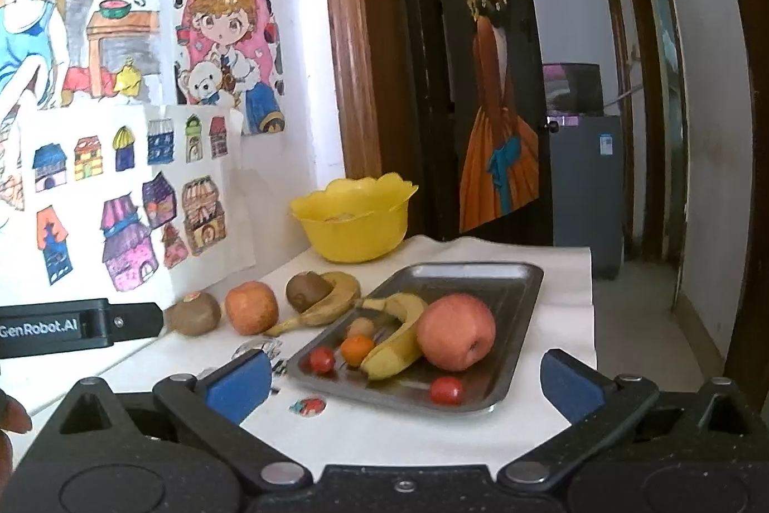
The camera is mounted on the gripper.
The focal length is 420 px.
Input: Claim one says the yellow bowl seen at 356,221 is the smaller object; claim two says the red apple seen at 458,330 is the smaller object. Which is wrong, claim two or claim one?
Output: claim one
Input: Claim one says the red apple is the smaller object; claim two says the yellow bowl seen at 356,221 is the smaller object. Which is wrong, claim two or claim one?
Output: claim two
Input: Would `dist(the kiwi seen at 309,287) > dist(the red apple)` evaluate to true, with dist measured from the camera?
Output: yes
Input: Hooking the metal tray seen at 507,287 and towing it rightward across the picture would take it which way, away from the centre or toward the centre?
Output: away from the centre
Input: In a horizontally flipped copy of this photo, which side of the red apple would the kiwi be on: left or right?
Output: right
